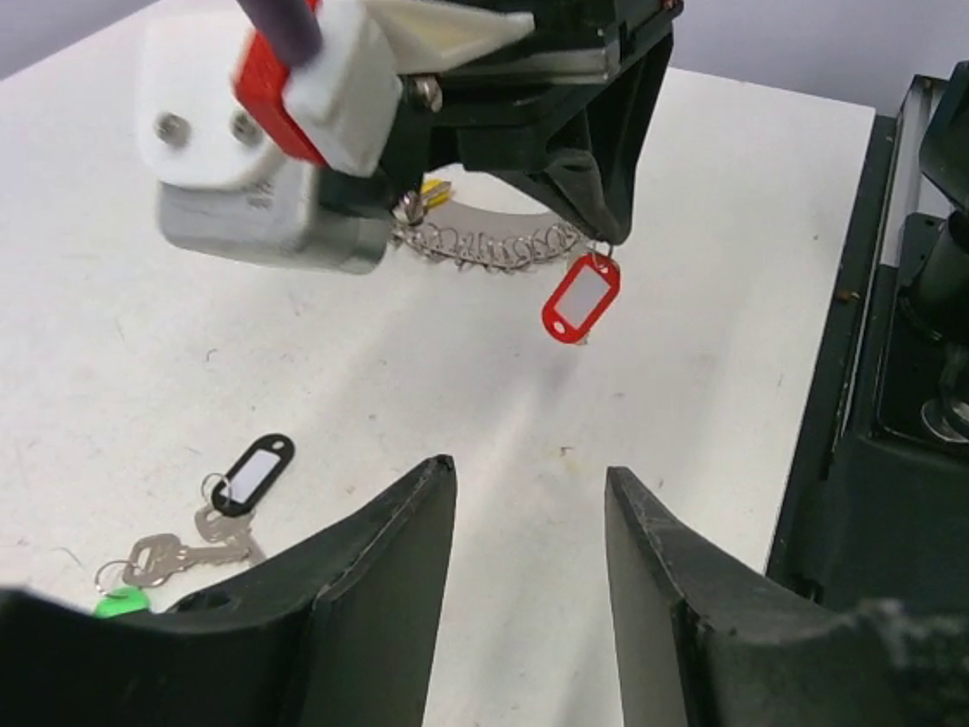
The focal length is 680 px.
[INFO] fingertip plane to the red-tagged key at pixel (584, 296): 133 millimetres
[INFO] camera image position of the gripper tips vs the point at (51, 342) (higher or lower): lower
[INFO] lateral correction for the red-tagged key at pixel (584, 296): 18 millimetres to the right
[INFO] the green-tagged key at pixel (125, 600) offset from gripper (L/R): 178 millimetres to the left
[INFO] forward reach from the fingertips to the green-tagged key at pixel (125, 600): 32 millimetres
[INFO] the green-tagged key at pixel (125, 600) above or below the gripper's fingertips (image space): below
